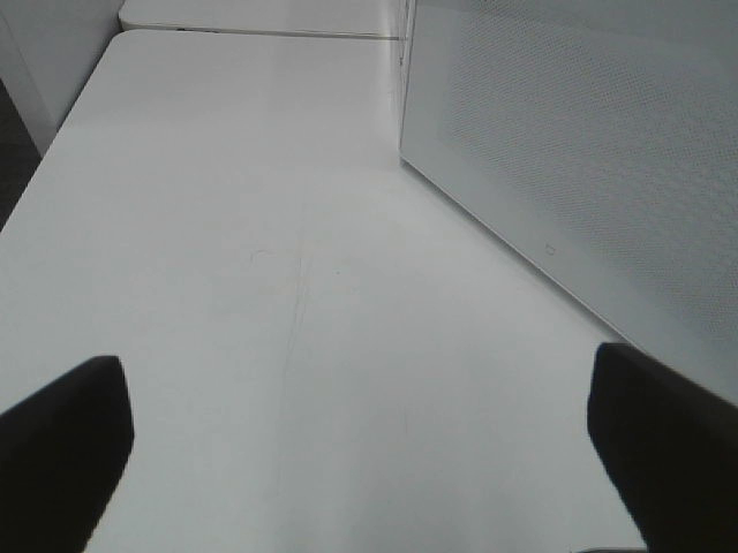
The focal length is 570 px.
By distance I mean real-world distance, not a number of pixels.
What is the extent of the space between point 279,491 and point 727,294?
0.283 m

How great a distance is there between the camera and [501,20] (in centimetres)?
38.3

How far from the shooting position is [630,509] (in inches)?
4.30

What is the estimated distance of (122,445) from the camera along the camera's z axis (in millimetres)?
117

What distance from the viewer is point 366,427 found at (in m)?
0.367

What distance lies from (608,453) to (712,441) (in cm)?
3.4

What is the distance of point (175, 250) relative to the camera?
0.464 metres

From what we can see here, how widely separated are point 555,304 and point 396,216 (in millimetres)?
151

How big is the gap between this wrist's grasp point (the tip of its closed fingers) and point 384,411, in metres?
0.265

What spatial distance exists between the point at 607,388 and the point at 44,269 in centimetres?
44.9

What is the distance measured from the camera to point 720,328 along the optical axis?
343mm

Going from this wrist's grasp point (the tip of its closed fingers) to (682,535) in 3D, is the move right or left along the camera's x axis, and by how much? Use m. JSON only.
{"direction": "right", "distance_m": 0.051}

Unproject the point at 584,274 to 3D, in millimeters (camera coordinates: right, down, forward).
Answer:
(159, 17, 418)

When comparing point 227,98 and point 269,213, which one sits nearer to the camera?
point 269,213

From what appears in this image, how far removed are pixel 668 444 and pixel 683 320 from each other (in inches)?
12.04

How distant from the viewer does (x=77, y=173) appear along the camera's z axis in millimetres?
525

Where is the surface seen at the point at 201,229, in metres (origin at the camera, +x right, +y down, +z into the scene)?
(-0.139, -0.018, 0.480)

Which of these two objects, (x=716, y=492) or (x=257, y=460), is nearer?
(x=716, y=492)

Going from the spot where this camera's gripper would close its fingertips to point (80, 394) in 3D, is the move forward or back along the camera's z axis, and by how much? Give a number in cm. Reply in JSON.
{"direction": "back", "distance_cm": 2.0}

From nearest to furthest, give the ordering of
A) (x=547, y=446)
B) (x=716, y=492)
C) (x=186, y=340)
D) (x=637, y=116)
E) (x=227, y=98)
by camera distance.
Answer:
(x=716, y=492), (x=637, y=116), (x=547, y=446), (x=186, y=340), (x=227, y=98)

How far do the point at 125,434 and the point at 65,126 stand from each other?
0.541 meters

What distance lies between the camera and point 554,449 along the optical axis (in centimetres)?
36.1

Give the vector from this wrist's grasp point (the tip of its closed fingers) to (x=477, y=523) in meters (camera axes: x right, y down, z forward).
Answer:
(0.064, 0.125, 0.210)

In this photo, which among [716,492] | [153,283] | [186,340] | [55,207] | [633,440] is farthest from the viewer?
[55,207]

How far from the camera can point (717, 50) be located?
277mm

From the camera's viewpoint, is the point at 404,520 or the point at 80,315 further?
the point at 80,315

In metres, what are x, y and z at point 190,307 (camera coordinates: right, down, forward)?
(-0.132, 0.042, 0.427)
